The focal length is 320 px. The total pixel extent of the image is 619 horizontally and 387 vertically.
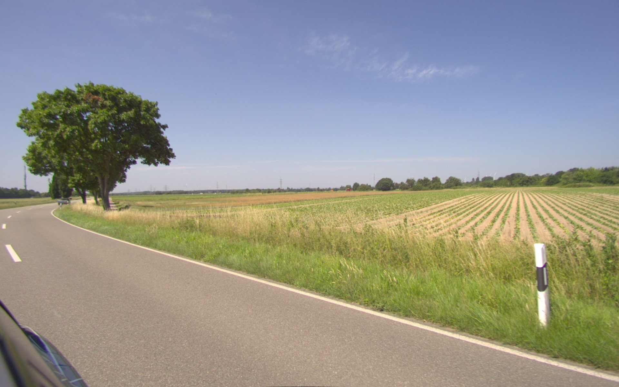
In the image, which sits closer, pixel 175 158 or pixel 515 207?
pixel 175 158

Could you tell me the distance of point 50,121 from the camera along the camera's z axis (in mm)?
22586

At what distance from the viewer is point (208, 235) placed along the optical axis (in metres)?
9.05

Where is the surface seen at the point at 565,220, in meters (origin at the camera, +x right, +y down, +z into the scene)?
(19.60, 2.03, 24.16)

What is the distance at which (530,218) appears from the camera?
24913 mm

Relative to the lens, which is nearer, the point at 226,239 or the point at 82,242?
the point at 226,239

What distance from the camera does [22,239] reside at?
12.0 meters

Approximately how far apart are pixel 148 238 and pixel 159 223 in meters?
4.64

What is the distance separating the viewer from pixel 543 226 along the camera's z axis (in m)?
20.8

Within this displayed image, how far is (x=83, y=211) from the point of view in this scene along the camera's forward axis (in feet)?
99.6

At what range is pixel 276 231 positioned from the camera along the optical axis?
29.8 ft

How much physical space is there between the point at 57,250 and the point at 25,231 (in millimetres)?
8860

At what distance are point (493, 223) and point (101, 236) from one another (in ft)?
75.9

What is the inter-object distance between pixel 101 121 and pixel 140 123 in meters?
2.83

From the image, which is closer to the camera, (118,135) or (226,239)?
(226,239)

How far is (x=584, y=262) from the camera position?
204 inches

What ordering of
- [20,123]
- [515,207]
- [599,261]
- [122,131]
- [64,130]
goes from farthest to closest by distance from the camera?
[515,207]
[122,131]
[20,123]
[64,130]
[599,261]

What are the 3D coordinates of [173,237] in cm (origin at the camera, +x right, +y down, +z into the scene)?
(-399, 134, 979)

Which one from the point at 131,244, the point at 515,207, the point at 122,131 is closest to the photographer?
the point at 131,244

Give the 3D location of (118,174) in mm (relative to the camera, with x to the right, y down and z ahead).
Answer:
(-17493, -1658, 30234)

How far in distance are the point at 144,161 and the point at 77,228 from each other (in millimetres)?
15701

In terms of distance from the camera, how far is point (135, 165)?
27.8 m

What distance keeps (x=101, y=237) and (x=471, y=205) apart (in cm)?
4387
